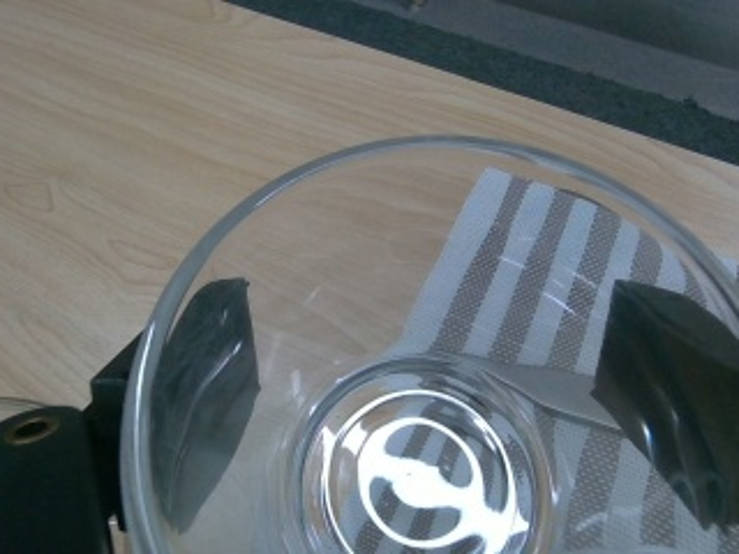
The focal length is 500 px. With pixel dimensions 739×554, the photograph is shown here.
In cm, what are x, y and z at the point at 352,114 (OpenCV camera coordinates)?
(-0.9, -9.2, 28.3)

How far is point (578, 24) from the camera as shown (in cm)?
134.8

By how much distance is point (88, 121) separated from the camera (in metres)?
0.280

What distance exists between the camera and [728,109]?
3.851 feet

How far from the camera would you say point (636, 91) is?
1205 mm

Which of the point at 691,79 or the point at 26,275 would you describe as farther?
the point at 691,79

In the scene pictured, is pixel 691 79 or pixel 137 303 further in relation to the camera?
pixel 691 79

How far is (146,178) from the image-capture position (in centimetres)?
25.7

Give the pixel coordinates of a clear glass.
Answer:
(416, 460)

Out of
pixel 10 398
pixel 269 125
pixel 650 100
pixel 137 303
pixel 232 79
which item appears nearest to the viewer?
pixel 10 398

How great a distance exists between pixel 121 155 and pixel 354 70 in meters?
0.141

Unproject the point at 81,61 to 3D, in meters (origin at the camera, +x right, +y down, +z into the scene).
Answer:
(-0.174, -0.131, 0.308)

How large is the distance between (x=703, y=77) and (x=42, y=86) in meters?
1.453

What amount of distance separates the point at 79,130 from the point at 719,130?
1325 mm

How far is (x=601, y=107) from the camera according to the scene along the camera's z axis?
1.174 m

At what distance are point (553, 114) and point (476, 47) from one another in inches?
45.00

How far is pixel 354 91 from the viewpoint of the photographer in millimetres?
293

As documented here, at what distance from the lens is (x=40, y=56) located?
0.310 m

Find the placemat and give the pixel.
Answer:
(543,266)
